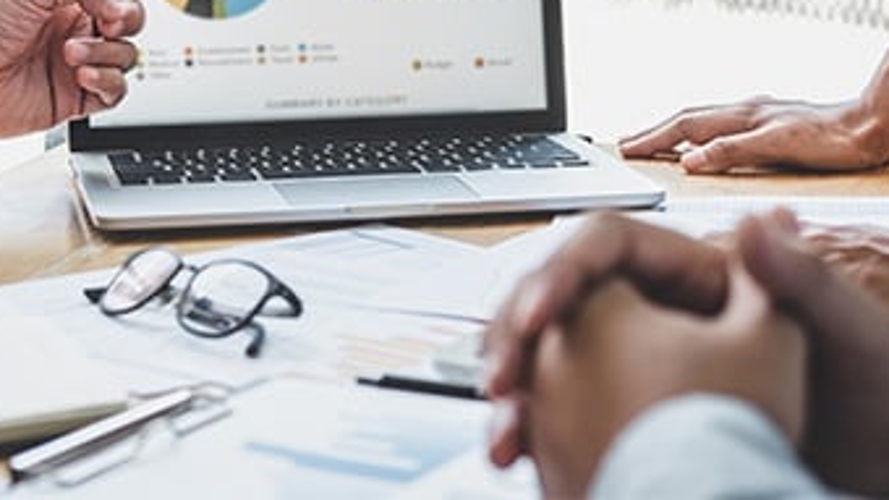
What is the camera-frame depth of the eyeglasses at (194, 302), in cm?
112.0
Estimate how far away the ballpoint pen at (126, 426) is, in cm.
88.2
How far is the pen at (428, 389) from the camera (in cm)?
95.4
